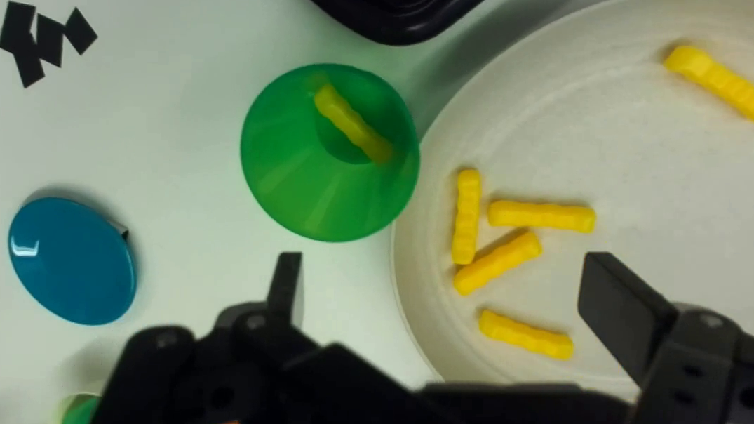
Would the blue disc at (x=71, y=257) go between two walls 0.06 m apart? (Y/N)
N
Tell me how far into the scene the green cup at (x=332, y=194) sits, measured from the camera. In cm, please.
26.8 cm
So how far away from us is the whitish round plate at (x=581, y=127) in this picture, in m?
0.262 m
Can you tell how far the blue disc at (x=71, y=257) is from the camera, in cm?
35.5 cm
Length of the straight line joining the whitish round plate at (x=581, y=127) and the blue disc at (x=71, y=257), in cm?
33.1 cm
